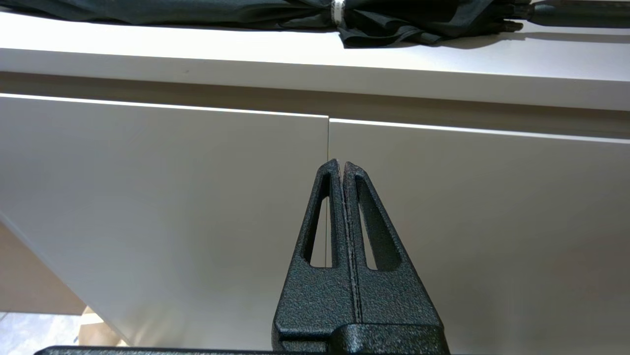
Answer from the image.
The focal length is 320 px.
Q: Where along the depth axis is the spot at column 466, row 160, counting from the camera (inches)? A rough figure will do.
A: 12 inches
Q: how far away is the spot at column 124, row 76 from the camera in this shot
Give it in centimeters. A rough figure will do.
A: 30 centimeters
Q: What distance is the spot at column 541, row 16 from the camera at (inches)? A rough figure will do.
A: 11 inches
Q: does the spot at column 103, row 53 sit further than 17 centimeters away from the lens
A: yes
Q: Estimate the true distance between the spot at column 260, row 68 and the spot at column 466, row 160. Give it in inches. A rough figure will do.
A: 8 inches
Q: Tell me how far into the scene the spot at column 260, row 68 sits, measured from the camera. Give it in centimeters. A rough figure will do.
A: 28 centimeters
